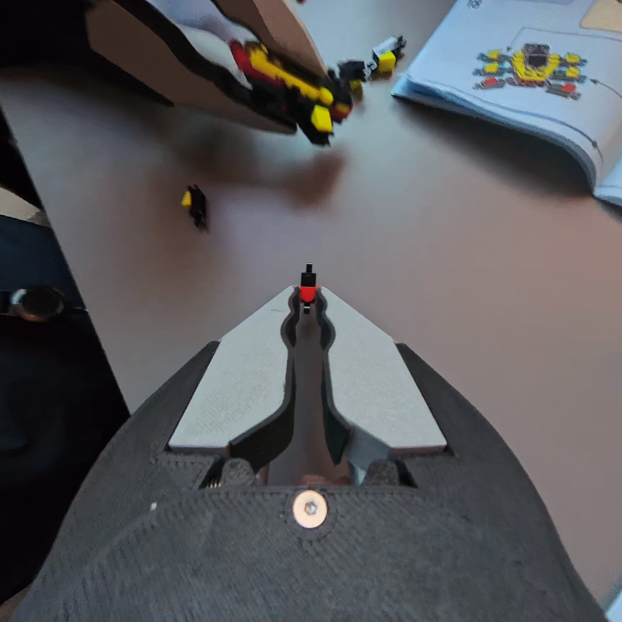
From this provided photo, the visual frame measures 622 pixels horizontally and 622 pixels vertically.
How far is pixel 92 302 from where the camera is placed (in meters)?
0.181

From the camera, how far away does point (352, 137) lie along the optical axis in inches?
7.01

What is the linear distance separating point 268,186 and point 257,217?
0.022 m

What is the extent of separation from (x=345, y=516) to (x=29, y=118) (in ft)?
1.060

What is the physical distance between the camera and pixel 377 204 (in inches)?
6.68

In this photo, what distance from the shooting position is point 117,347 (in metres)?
0.175

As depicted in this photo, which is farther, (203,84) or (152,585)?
(203,84)

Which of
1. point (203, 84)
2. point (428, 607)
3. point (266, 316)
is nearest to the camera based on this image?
point (428, 607)

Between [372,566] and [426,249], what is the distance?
152 mm

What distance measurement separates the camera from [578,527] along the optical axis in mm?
132

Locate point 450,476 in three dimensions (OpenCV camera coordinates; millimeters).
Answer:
(29, 35, 58)

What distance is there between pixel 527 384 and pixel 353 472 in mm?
100

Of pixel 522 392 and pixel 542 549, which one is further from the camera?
pixel 522 392

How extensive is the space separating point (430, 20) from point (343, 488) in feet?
0.867

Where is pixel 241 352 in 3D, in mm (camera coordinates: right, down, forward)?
(-23, 13, 91)

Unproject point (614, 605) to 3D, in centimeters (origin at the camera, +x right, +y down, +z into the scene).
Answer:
(13.5, 13.2, 12.5)

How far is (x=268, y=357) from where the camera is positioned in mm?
89

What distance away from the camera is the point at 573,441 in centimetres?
13.8

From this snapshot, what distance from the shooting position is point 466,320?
15.3 cm

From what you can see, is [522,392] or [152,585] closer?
[152,585]

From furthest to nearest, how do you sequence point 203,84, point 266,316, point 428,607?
1. point 203,84
2. point 266,316
3. point 428,607

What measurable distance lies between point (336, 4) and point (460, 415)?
0.264 meters

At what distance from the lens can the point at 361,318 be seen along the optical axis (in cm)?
10.9
